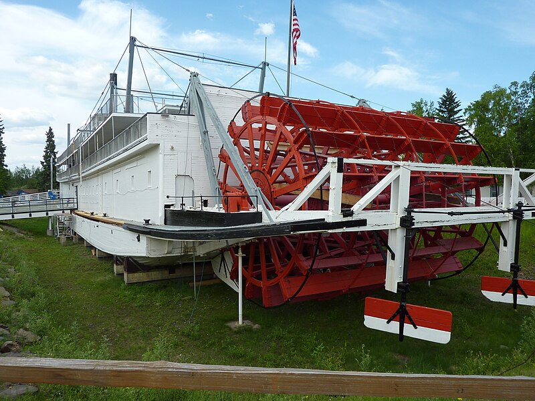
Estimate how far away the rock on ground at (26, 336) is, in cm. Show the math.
Opposite edges: (15, 332), (39, 340)
True span ≈ 27.9 cm
Span in pixels = √((39 - 15)² + (340 - 332)²) = 25 px
Focal length ≈ 390 px
Distance = focal length · true span / span in pixels = 390 · 27.9 / 25 = 435.2 cm
